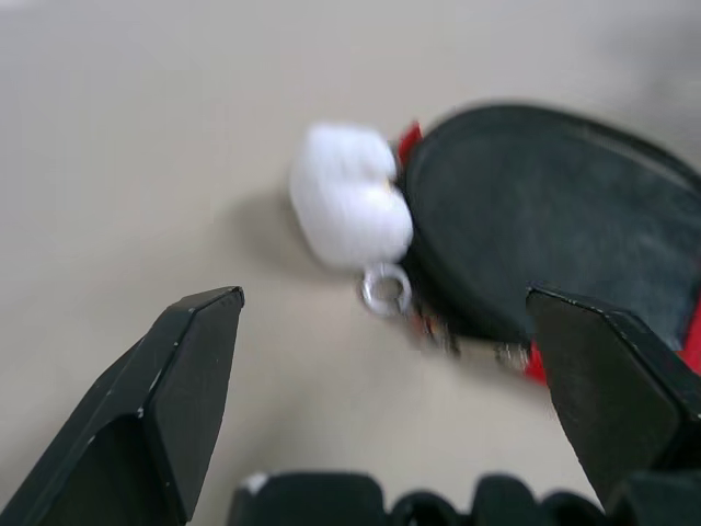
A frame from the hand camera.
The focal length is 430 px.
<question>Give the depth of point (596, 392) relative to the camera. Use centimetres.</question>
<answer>It's 7.5 centimetres away.</answer>
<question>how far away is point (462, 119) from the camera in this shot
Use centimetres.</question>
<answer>That's 24.3 centimetres.</answer>
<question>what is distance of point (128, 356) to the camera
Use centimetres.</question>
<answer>Around 6.6 centimetres.</answer>
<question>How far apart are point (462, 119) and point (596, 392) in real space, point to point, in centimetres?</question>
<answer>Roughly 19.9 centimetres in a straight line.</answer>
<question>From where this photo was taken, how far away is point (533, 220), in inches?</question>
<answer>I'd estimate 8.3 inches.</answer>
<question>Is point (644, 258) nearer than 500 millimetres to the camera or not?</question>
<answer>Yes.</answer>
